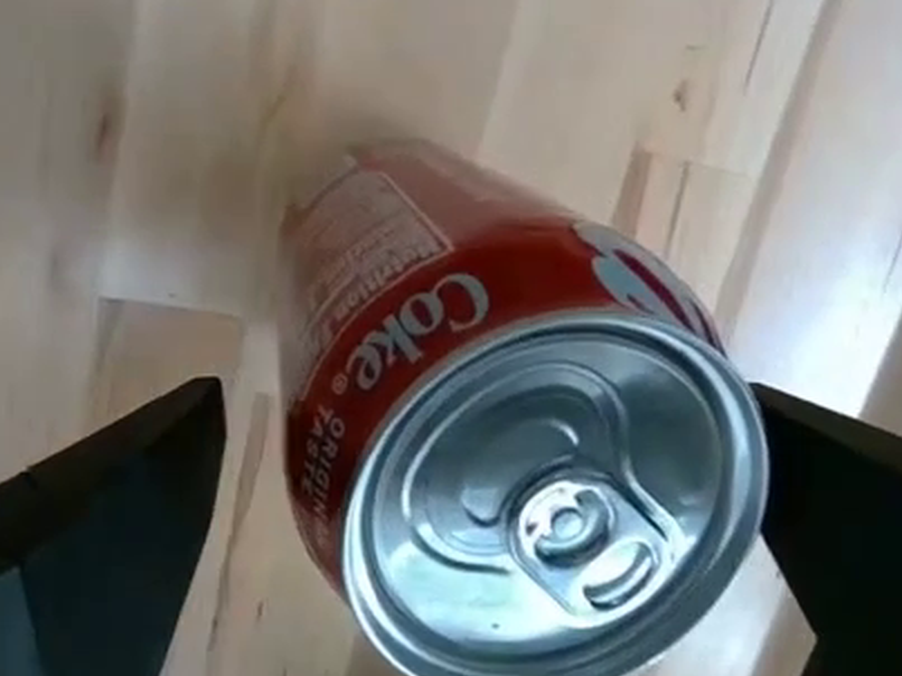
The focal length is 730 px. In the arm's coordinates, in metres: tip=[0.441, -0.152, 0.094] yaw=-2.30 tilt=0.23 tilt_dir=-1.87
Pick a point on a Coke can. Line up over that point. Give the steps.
Coke can: pixel (513, 455)
Where the gripper would land: (496, 407)
Gap right in the image: about -0.005 m (measured parallel to the ground, though from here the point appears right of the landing spot)
Gap up in the image: about 0.005 m (measured parallel to the ground, though from here the point appears below the landing spot)
Image right, in the arm's axes = (cos(yaw), sin(yaw)) = (cos(-2.30), sin(-2.30)) = (-0.666, -0.746)
Image up, in the arm's axes = (-sin(yaw), cos(yaw)) = (0.746, -0.666)
Move = gap right * image right + gap up * image up = -0.005 * (-0.666, -0.746) + 0.005 * (0.746, -0.666) = (0.007, 0.000) m
Target = tip + move = (0.441, -0.152) + (0.007, 0.000) = (0.448, -0.152) m
Length of the move = sqrt(0.007^2 + 0.000^2) = 0.007 m
Already lined up (within 0.02 m)? 0.007 < 0.02, so yes
